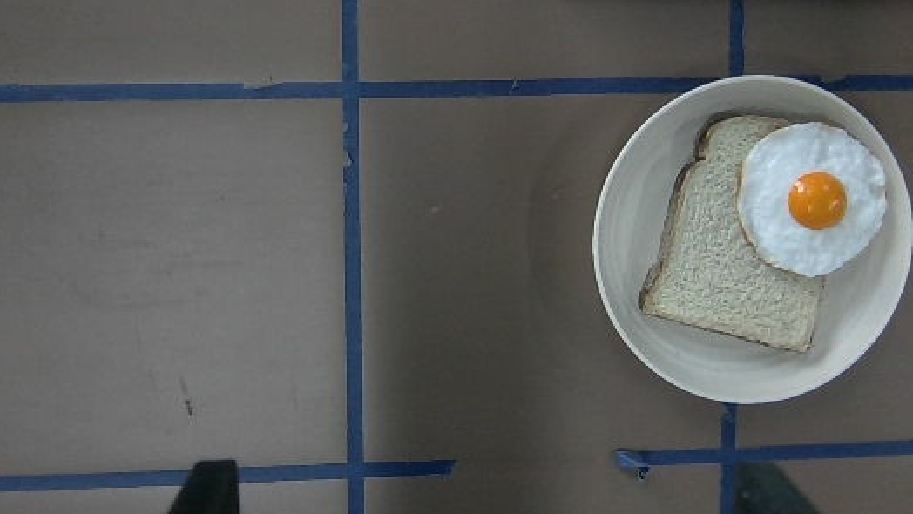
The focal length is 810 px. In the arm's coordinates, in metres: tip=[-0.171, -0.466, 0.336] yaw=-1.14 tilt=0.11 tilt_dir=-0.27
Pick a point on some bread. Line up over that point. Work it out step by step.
Bread: at (708, 283)
Spot straight below the gripper: (404, 268)
Gap right in the image ≈ 0.183 m
Gap up in the image ≈ -0.011 m
Image right, in the arm's axes = (cos(yaw), sin(yaw)) = (cos(-1.14), sin(-1.14)) = (0.418, -0.909)
Image up, in the arm's axes = (-sin(yaw), cos(yaw)) = (0.909, 0.418)
Move = gap right × image right + gap up × image up = 0.183 × (0.418, -0.909) + (-0.011) × (0.909, 0.418) = (0.066, -0.171) m
Target = tip + move = (-0.171, -0.466) + (0.066, -0.171) = (-0.105, -0.637) m
Length of the move = √(0.066² + (-0.171)²) = 0.183 m
Lined up to begin with (within 0.02 m)? 0.183 ≥ 0.02, so no
